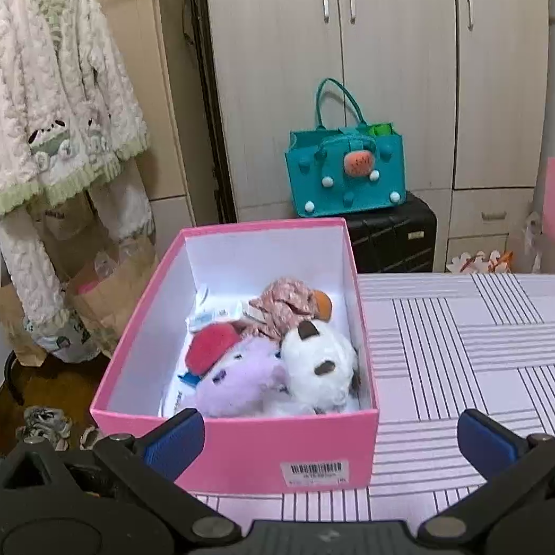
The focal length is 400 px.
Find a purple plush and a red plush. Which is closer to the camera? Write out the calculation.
Purple plush: at (243, 382), depth: about 28.3 cm
Red plush: at (211, 345), depth: about 36.3 cm
Comparison: 28.3 < 36.3
Closer: purple plush
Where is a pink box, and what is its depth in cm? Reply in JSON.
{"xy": [327, 451], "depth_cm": 25.5}
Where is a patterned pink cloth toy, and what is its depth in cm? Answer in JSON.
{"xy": [287, 306], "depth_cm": 38.4}
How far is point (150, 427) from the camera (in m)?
0.24
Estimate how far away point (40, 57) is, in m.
0.54
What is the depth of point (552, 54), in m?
0.92
